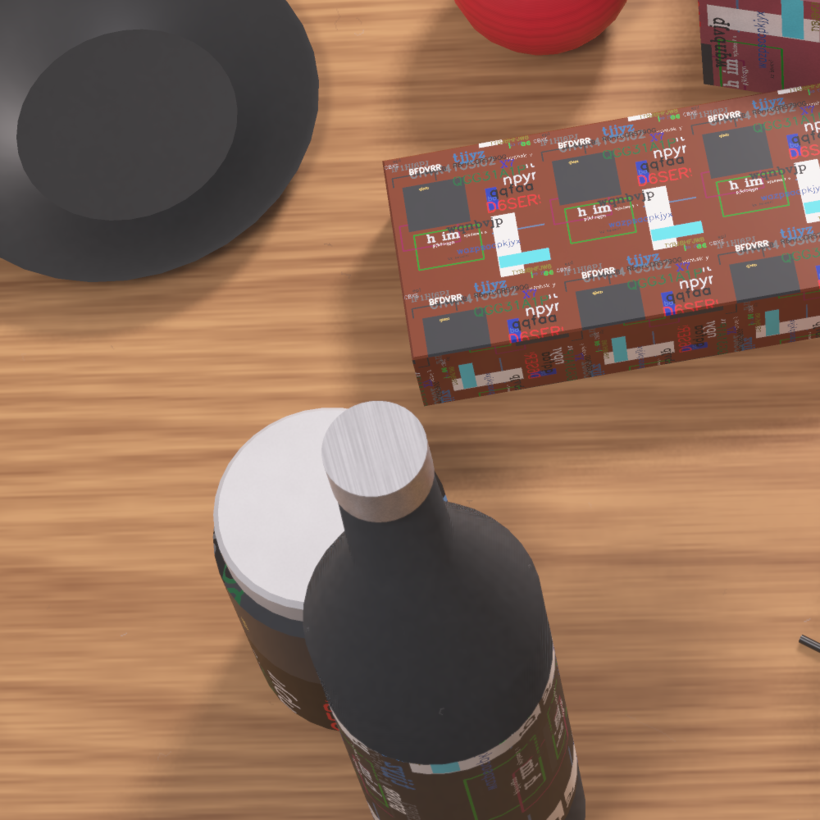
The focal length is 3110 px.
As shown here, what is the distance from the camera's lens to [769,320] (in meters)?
1.19

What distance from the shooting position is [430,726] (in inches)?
37.76

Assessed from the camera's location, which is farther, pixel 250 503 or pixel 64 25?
pixel 64 25

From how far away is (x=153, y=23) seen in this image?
1309 millimetres

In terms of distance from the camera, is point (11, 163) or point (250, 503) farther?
point (11, 163)

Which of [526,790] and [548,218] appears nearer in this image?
[526,790]

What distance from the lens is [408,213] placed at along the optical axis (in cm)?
121.0

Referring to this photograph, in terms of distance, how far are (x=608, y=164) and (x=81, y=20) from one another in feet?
0.81

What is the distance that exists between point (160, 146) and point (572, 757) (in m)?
0.35

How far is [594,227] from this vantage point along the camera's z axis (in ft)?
3.93

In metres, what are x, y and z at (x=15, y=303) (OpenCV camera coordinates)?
(-0.160, -0.043, 1.261)

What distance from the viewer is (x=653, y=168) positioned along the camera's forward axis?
120.6 cm

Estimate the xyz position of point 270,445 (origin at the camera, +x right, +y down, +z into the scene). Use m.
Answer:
(-0.049, 0.012, 1.087)

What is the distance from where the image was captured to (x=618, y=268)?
46.77 inches

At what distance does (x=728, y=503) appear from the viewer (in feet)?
3.88

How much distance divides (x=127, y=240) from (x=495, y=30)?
0.561 feet

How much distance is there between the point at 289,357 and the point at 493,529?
0.28m
